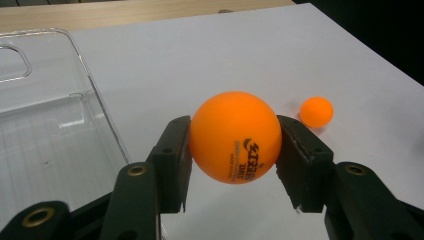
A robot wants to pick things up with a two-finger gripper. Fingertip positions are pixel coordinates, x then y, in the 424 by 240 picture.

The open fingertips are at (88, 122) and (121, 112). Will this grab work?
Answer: Yes

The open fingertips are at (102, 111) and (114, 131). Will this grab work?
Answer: No

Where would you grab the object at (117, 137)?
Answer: [[93, 126], [121, 116]]

